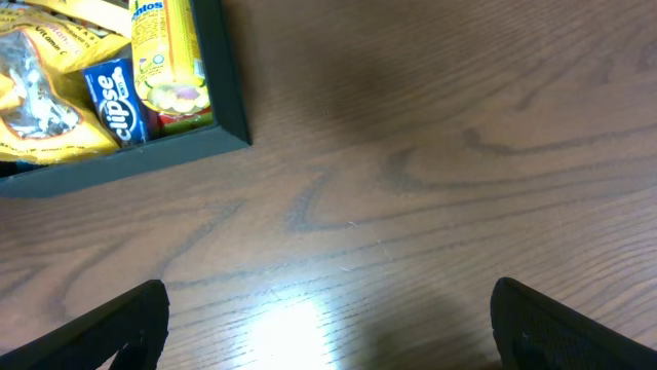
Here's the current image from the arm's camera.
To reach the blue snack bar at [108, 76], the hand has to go left.
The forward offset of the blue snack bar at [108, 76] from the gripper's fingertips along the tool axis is 19 cm.
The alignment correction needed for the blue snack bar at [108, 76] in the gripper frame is 17 cm to the left and 4 cm up.
